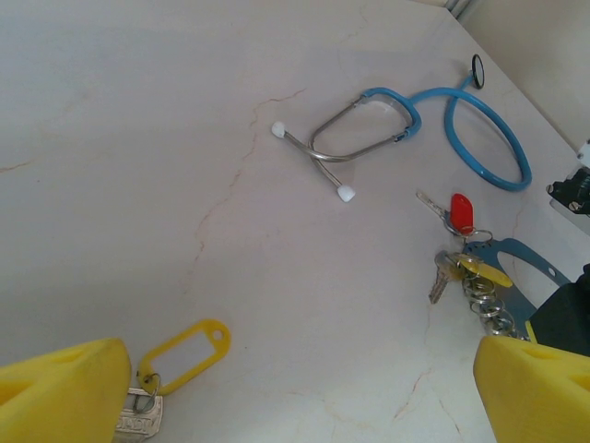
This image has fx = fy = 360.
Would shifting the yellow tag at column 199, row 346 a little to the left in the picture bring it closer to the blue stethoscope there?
No
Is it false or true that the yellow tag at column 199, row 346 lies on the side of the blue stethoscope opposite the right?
True
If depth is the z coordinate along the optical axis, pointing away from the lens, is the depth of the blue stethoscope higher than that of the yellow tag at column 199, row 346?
Yes
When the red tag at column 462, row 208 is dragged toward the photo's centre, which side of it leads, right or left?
Left
